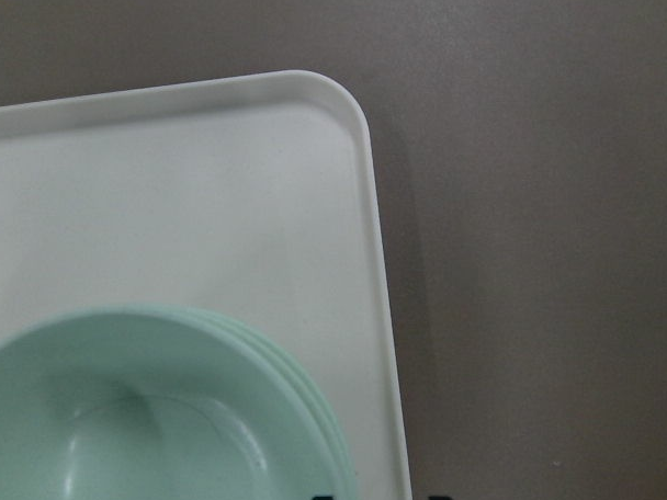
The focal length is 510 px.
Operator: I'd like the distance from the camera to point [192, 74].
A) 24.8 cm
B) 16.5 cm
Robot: A) 24.8 cm
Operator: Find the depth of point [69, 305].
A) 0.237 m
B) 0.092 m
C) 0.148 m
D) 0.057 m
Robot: A) 0.237 m
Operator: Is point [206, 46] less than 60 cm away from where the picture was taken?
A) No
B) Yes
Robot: B) Yes
